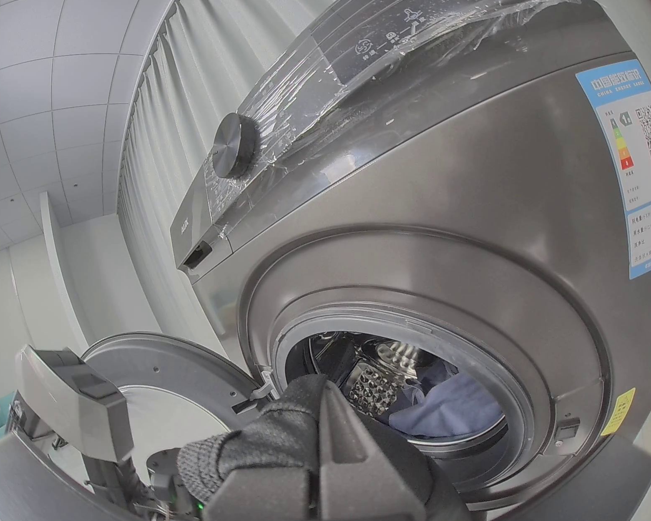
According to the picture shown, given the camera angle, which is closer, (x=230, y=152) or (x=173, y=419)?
(x=230, y=152)

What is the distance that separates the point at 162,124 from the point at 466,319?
6.598 feet

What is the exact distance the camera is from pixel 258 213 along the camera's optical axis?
0.189 meters

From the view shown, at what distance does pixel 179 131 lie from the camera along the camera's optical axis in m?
1.064

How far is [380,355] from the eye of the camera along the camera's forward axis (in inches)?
21.99

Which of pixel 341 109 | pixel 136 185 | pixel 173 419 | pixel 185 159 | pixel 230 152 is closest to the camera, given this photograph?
pixel 341 109

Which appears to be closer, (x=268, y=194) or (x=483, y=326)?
(x=483, y=326)

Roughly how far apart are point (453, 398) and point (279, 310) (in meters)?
0.345

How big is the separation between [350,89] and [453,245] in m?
0.107

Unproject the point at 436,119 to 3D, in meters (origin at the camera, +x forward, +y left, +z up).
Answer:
(0.094, -0.058, 0.072)

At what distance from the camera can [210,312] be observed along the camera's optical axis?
345 millimetres

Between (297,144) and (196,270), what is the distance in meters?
0.285

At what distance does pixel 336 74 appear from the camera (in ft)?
0.348

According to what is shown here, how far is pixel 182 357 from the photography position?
268mm

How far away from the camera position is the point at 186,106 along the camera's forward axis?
98.4cm

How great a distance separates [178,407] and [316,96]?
0.432 metres

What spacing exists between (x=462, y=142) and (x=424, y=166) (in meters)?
0.024

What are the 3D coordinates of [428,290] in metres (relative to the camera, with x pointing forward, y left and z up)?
(0.140, -0.070, -0.020)

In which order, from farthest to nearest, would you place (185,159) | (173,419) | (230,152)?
(185,159) > (173,419) > (230,152)

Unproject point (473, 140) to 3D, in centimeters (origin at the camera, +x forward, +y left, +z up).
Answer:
(8.8, -7.4, 5.9)

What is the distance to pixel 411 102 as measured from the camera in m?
0.096

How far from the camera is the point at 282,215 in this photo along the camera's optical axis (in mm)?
173

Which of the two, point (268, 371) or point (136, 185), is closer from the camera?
point (268, 371)
